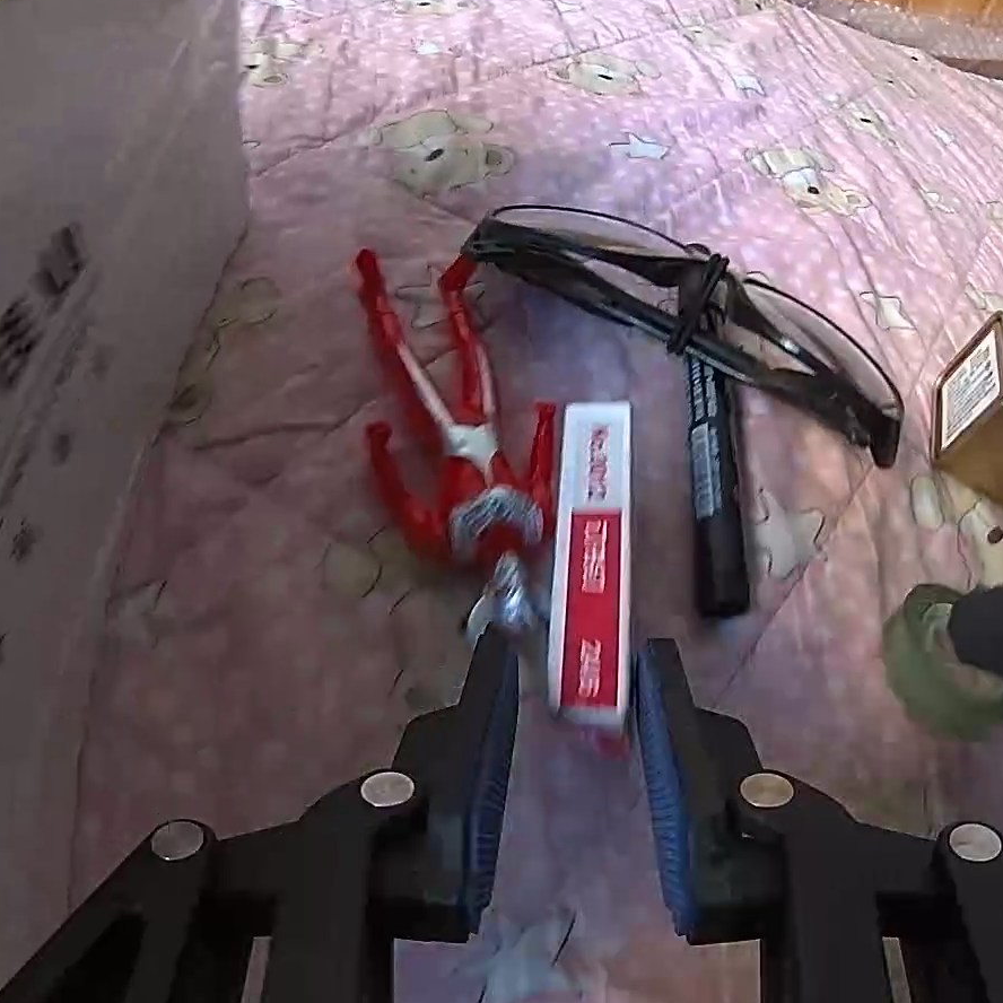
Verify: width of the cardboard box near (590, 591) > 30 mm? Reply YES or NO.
NO

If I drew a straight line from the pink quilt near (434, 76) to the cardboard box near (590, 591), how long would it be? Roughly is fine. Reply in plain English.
About 270 mm, straight-line.

